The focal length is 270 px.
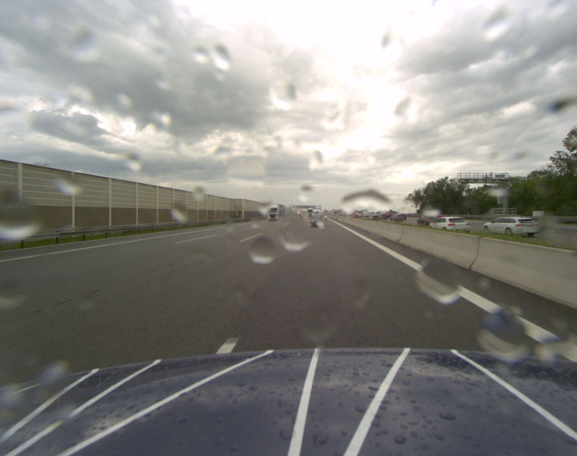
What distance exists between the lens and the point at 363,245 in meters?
12.2

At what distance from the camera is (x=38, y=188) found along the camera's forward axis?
22622 mm

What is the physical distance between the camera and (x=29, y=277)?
28.6ft

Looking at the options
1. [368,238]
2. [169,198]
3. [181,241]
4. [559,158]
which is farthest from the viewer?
[559,158]

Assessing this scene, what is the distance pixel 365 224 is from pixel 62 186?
25660 millimetres

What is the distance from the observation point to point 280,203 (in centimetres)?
6710

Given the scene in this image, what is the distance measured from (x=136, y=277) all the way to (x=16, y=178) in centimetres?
2043

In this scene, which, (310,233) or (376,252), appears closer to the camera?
(376,252)

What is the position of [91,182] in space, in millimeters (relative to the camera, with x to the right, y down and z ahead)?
(-18268, -4384, 27178)

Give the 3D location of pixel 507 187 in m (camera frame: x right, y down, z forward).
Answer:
(37.14, -6.82, 40.65)

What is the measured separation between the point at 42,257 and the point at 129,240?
7004 millimetres

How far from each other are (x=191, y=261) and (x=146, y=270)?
1.56 metres

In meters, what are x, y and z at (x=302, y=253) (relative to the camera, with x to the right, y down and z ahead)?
(0.63, 1.03, 10.83)

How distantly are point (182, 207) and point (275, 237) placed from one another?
29840mm

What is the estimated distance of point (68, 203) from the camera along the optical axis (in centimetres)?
2503

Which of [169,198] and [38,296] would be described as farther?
[169,198]

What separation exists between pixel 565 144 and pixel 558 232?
4697 cm

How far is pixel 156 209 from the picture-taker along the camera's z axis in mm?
36751

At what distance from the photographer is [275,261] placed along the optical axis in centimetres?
948

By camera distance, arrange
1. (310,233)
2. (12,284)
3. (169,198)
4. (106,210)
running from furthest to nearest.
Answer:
(169,198) > (106,210) > (310,233) > (12,284)

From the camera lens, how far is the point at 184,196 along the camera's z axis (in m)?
44.3

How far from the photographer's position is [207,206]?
52876mm

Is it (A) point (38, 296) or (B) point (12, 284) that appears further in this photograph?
(B) point (12, 284)
